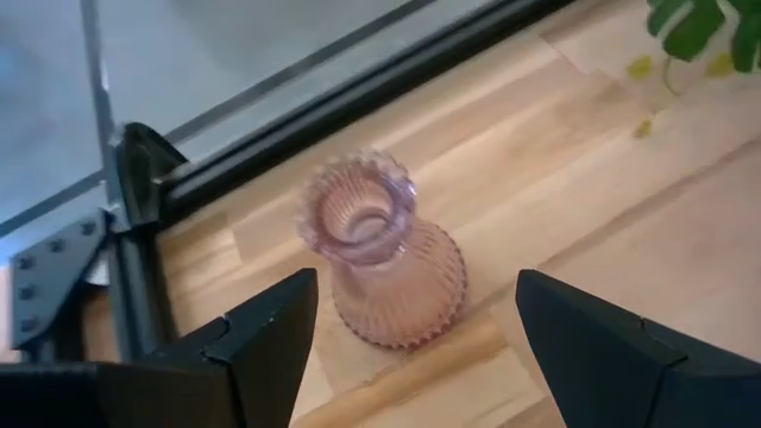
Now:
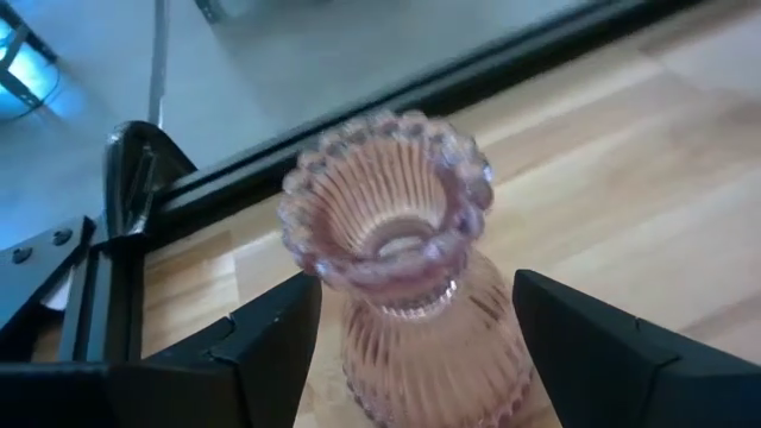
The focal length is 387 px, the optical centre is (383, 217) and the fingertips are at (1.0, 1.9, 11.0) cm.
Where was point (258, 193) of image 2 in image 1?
[243, 177]
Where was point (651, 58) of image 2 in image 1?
[549, 45]
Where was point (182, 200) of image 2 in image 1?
[183, 190]
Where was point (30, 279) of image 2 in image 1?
[69, 265]
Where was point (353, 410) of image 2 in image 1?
[344, 331]
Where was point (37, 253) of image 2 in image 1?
[70, 243]
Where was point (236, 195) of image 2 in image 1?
[225, 182]
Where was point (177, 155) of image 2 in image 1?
[169, 149]
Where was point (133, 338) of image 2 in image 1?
[163, 300]
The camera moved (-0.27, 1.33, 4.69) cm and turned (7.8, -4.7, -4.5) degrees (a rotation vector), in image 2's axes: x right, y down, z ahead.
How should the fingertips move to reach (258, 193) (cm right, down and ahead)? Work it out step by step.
Same point in image 1: (243, 177)
Lens distortion: small
Corrected for the turn = (243, 177) rotated by (-7.8, 4.7, 4.5) degrees = (280, 221)
Parallax in y = 221 - 193 = 28 px
Pixels from centre = 221 - 217 = 4 px
Depth = (focal length * move down - pixels from centre * move ahead) / parallax = (387 * 1.33 - 4 * 4.69) / 28 = (514.71 - 18.76) / 28 = 495.95 / 28 = 17.7 cm
Right of the camera = (x - centre x) * depth / focal length = (258 - 383) * 17.7 / 387 = -5.7 cm
Down from the camera = (y - centre y) * depth / focal length = (193 - 217) * 17.7 / 387 = -1.1 cm
Offset = (right, down, depth) - fingertips = (-5.7, -1.1, 17.7) - (1.0, 1.9, 11.0) = (-6.7, -3.0, 6.7) cm
Between the fingers? no
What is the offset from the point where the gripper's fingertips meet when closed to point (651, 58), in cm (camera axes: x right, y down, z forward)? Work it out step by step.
Same point in image 1: (549, 45)
Lens distortion: small
Corrected for the turn = (549, 45) rotated by (-7.8, 4.7, 4.5) degrees = (590, 114)
Parallax in x = 590 - 651 = -61 px
Pixels from centre = 590 - 383 = 207 px
Depth = (focal length * move right - pixels from centre * move ahead) / parallax = (387 * (-0.27) - 207 * 4.69) / (-61) = (-104.49 - 970.83) / (-61) = -1075.32 / (-61) = 17.6 cm
Right of the camera: about 12.3 cm
Down from the camera: about -7.4 cm
Offset = (right, down, depth) - fingertips = (12.3, -7.4, 17.6) - (1.0, 1.9, 11.0) = (11.3, -9.3, 6.6) cm
Between the fingers? no
